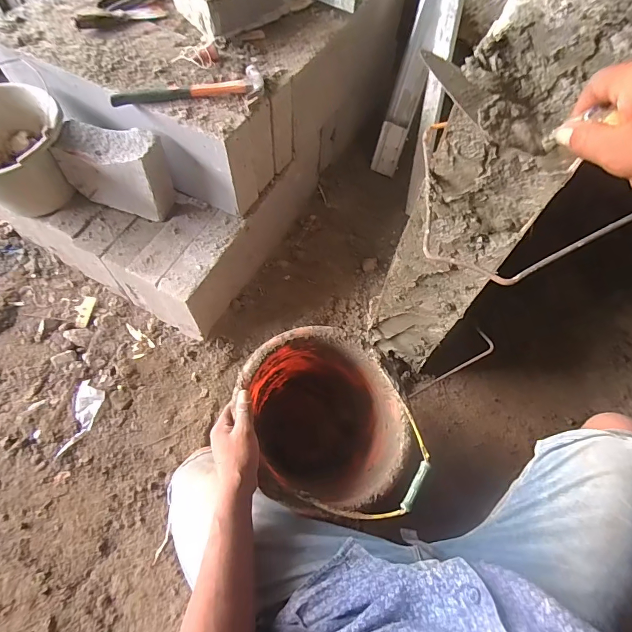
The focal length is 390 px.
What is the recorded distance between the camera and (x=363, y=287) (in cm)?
97.2

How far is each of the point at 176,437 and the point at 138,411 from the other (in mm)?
102

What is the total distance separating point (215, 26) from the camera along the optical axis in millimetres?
763

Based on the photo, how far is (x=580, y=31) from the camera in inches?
13.42

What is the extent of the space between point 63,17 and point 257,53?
15.98 inches

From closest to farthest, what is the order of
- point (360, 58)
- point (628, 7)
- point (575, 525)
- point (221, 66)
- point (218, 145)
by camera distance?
1. point (628, 7)
2. point (575, 525)
3. point (218, 145)
4. point (221, 66)
5. point (360, 58)

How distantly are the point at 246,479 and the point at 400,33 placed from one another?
129.0cm

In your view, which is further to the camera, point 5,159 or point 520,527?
point 5,159

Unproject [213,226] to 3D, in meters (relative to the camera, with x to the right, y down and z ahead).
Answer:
(-0.218, -0.191, 0.826)

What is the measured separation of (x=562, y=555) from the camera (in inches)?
18.45

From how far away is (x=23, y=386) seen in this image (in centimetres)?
83.9

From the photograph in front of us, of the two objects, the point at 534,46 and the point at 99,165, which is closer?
the point at 534,46

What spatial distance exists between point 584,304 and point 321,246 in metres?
0.716

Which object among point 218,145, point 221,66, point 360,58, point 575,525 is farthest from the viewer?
point 360,58

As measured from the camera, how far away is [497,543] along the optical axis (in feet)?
1.637

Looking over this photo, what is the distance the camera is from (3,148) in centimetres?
82.1

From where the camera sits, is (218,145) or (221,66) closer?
(218,145)

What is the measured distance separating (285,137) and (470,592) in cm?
84.0

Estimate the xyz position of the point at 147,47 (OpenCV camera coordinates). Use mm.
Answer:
(-336, -534, 775)

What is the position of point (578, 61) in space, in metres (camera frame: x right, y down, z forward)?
(0.235, -0.228, 0.349)

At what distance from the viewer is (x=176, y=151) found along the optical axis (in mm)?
755

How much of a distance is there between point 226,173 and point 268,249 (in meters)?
0.285

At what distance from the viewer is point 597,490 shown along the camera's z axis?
1.681ft
